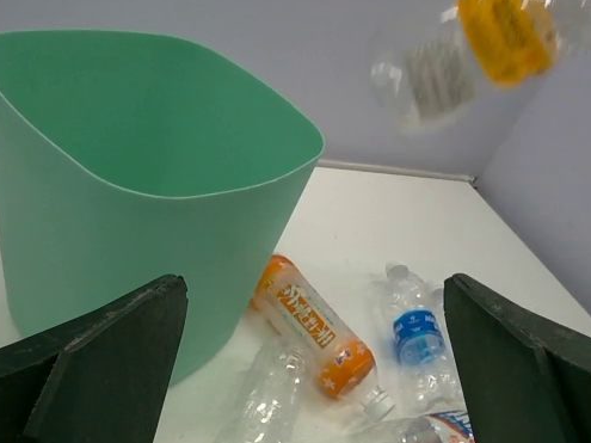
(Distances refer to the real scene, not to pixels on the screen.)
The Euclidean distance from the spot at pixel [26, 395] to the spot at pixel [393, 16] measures 31.2 inches.
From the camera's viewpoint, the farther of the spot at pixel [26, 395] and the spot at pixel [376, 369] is the spot at pixel [376, 369].
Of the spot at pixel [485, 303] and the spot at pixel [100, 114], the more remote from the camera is the spot at pixel [100, 114].
